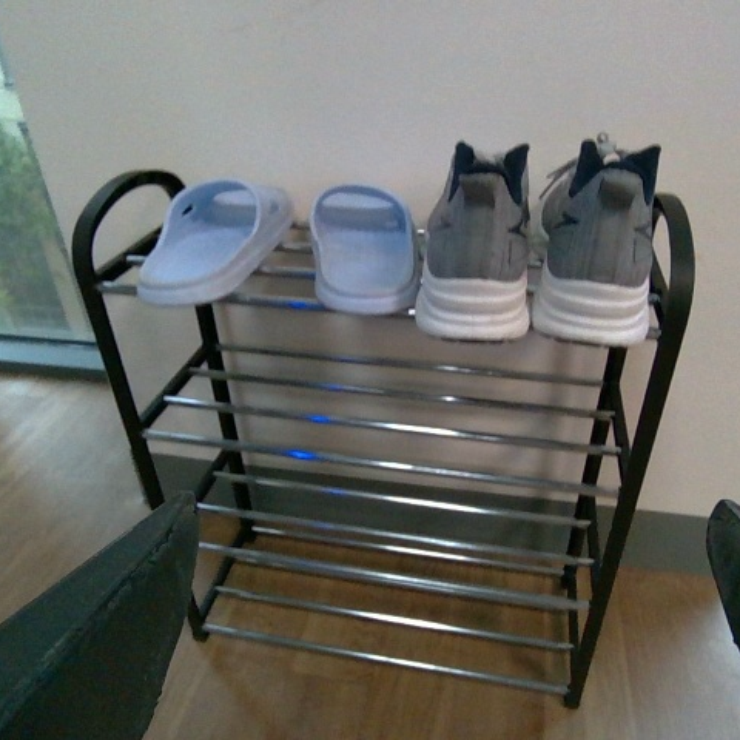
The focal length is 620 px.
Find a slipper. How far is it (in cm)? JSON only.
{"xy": [224, 224], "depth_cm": 55.3}
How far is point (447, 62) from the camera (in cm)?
53.5
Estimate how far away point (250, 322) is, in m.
0.755
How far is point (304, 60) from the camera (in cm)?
56.2
